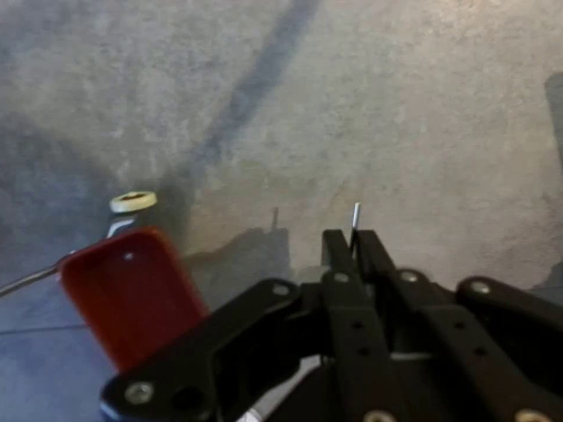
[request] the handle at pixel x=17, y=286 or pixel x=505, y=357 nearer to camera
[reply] pixel x=505, y=357
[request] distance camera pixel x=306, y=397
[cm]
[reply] approx. 9 centimetres
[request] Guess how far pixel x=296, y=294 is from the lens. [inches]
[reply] approx. 5 inches
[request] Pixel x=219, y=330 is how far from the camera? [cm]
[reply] approx. 10 centimetres
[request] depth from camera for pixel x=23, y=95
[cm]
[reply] approx. 20 centimetres
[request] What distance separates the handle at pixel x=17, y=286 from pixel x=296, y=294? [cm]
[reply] approx. 15 centimetres
